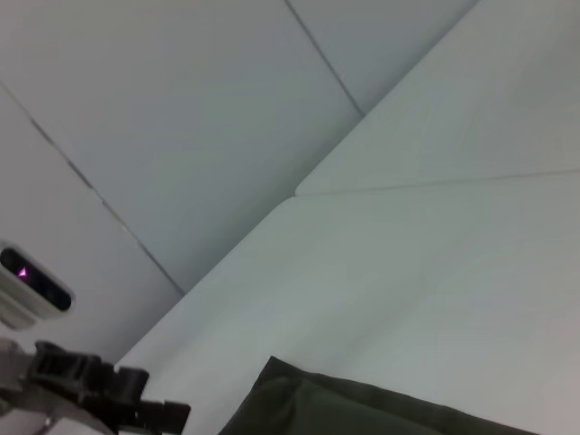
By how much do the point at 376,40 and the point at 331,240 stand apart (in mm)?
490

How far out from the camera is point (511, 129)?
2.367ft

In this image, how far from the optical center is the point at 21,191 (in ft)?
2.933

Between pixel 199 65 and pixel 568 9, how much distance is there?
509 millimetres

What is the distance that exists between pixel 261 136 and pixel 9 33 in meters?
0.378

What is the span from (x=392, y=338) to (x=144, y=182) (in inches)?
21.12

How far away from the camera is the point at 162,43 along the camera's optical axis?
96.7 cm

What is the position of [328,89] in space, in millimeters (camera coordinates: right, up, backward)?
(62, 207, -1101)

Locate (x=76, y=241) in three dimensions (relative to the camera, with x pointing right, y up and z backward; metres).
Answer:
(-0.291, -0.033, -0.929)

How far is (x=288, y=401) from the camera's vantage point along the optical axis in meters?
0.491

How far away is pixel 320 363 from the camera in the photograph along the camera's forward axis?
0.578 metres

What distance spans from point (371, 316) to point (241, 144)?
1.661 ft

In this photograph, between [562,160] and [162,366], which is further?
[162,366]

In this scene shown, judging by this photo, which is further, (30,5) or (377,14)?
(377,14)

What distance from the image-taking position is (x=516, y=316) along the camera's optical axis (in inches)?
18.63

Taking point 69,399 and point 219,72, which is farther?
point 219,72

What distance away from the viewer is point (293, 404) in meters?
0.486

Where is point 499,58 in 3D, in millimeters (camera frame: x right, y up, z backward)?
(282, 215, -925)

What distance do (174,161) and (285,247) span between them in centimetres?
24.7

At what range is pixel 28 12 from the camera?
88.2 centimetres

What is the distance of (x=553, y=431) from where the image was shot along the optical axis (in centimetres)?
37.7

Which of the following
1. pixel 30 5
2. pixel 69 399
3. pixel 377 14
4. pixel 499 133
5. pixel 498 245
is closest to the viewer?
pixel 69 399

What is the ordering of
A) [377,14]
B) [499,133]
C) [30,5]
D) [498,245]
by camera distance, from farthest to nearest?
[377,14], [30,5], [499,133], [498,245]
